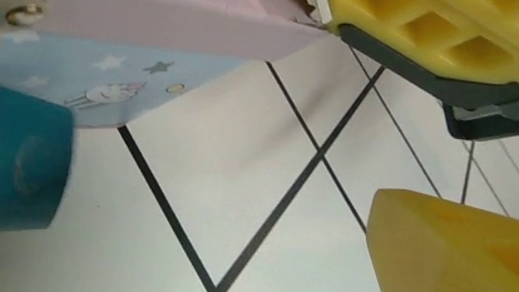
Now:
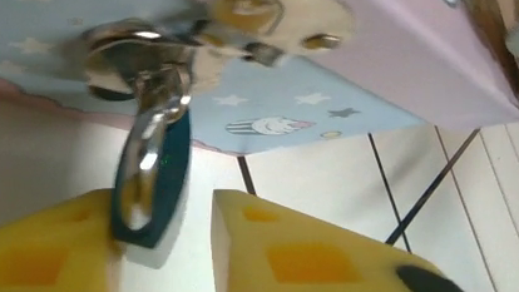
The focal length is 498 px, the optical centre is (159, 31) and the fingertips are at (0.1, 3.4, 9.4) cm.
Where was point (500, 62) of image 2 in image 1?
out of view
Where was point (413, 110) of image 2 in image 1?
[212, 52]
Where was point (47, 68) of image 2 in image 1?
out of view
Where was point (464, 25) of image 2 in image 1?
out of view
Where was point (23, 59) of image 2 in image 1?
out of view
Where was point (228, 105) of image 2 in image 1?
[41, 86]
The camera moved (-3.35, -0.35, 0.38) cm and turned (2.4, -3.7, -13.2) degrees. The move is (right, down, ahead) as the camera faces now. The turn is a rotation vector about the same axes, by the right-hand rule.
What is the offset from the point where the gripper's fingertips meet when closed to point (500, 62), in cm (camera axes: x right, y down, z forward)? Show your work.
Same point in image 1: out of view, so can't triangulate
Depth by eye ≈ 9.4 cm
Right of the camera = (x - centre x) · depth / focal length = (500 - 159) · 9.4 / 498 = 6.4 cm
Down from the camera = (y - centre y) · depth / focal length = (62 - 31) · 9.4 / 498 = 0.6 cm
From the fingertips = (right, down, depth) - fingertips = (6.4, 0.6, 9.4) - (0.1, 3.4, 9.4) = (6.3, -2.8, 0.0) cm
Would the fingertips close on that exact spot? no
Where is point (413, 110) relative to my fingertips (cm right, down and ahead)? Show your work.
Same point in image 1: (212, 52)
Lens distortion: small
Without the rotation = (212, 52) rotated by (-2.4, 3.7, 13.2) degrees = (236, 88)
Disparity in x = 236 - 413 = -177 px
Pixels from centre = 236 - 159 = 77 px
Depth = (focal length · move right - pixels from centre · move ahead) / disparity = (498 · (-3.35) - 77 · 0.38) / (-177) = (-1668.3 - 29.26) / (-177) = -1697.56 / (-177) = 9.6 cm
Right of the camera = (x - centre x) · depth / focal length = (413 - 159) · 9.6 / 498 = 4.9 cm
Down from the camera = (y - centre y) · depth / focal length = (110 - 31) · 9.6 / 498 = 1.5 cm
From the fingertips = (right, down, depth) - fingertips = (4.9, 1.5, 9.6) - (0.1, 3.4, 9.4) = (4.8, -1.9, 0.2) cm
Would the fingertips close on that exact spot? maybe
